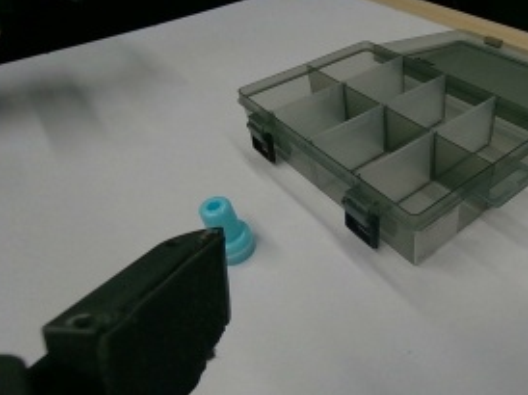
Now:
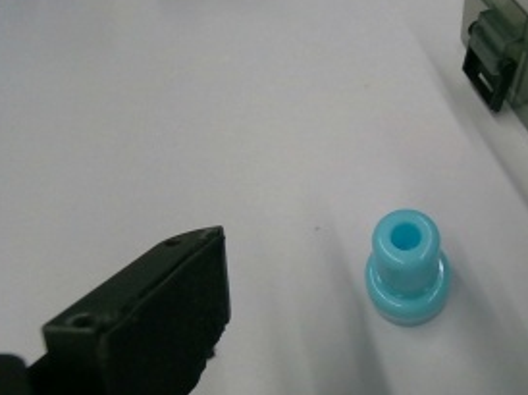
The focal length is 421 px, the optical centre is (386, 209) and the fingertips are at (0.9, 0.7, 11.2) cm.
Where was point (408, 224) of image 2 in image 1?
[215, 201]
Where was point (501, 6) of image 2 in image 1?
[257, 111]
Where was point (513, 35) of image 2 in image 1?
[264, 122]
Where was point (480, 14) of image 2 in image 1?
[249, 116]
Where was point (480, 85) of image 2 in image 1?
[263, 152]
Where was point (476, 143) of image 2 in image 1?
[267, 180]
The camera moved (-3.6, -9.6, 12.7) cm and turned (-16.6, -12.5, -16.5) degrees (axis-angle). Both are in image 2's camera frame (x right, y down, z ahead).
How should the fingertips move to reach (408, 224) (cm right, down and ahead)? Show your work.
Match in image 1: (215, 201)
Lens distortion: small
Without the rotation = (215, 201) rotated by (16.6, 12.5, 16.5) degrees = (334, 44)
Parallax in y = 44 − 224 = -180 px
Pixels from centre = 44 − 209 = -165 px
Depth = (focal length × move down − pixels from centre × move ahead) ÷ parallax = (421 × (-9.6) − (-165) × 12.7) ÷ (-180) = (-4041.6 − (-2095.5)) ÷ (-180) = -1946.1 ÷ (-180) = 10.8 cm
Right of the camera = (x − centre x) × depth ÷ focal length = (408 − 386) × 10.8 ÷ 421 = 0.6 cm
Down from the camera = (y − centre y) × depth ÷ focal length = (224 − 209) × 10.8 ÷ 421 = 0.4 cm
From the fingertips = (right, down, depth) − fingertips = (0.6, 0.4, 10.8) − (0.9, 0.7, 11.2) = (-0.3, -0.3, -0.4) cm
Would closing now pinch that exact spot? yes
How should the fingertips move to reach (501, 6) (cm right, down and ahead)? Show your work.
Match in image 1: (257, 111)
Lens distortion: small
Without the rotation = (257, 111) rotated by (16.6, 12.5, 16.5) degrees = (396, -47)
Parallax in x = 396 − 501 = -105 px
Pixels from centre = 396 − 386 = 10 px
Depth = (focal length × move right − pixels from centre × move ahead) ÷ parallax = (421 × (-3.6) − 10 × 12.7) ÷ (-105) = (-1515.6 − 127) ÷ (-105) = -1642.6 ÷ (-105) = 15.6 cm
Right of the camera = (x − centre x) × depth ÷ focal length = (501 − 386) × 15.6 ÷ 421 = 4.3 cm
Down from the camera = (y − centre y) × depth ÷ focal length = (6 − 209) × 15.6 ÷ 421 = -7.5 cm
From the fingertips = (right, down, depth) − fingertips = (4.3, -7.5, 15.6) − (0.9, 0.7, 11.2) = (3.4, -8.2, 4.4) cm
Would closing now pinch that exact spot? no
